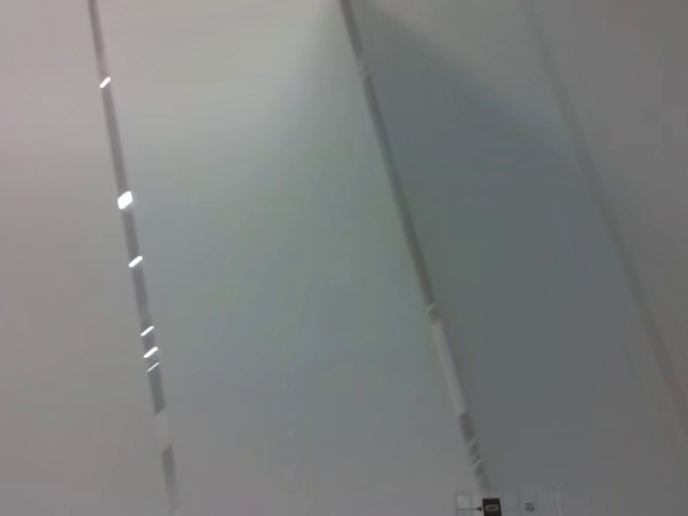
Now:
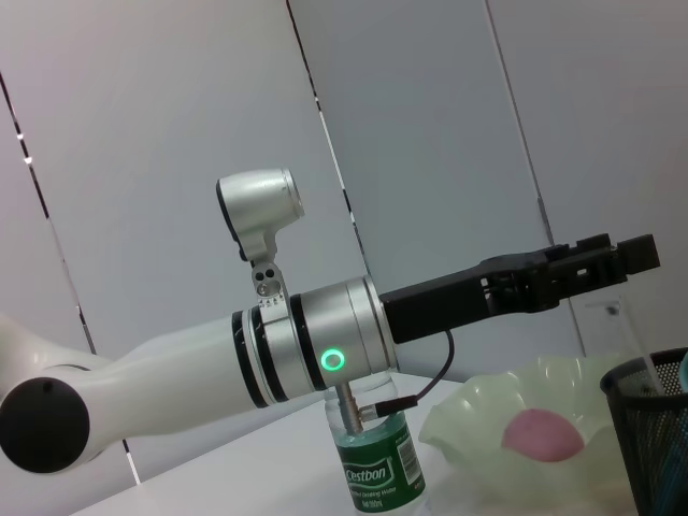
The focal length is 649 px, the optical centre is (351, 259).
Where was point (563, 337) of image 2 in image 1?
out of view
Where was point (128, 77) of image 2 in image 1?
[256, 321]
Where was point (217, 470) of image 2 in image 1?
out of view
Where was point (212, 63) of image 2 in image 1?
[337, 308]
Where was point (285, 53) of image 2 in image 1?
[408, 299]
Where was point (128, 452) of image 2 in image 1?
out of view
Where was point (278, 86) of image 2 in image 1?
[400, 331]
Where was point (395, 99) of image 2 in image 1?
[523, 358]
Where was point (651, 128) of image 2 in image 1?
out of view
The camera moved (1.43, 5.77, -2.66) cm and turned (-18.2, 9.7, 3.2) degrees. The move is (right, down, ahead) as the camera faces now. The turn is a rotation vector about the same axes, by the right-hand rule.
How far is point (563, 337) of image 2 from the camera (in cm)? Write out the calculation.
Same point in image 1: out of view, so can't triangulate
Estimated depth ≈ 66.5 cm
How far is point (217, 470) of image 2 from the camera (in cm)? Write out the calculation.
Same point in image 1: out of view, so can't triangulate
Estimated depth ≈ 79.2 cm
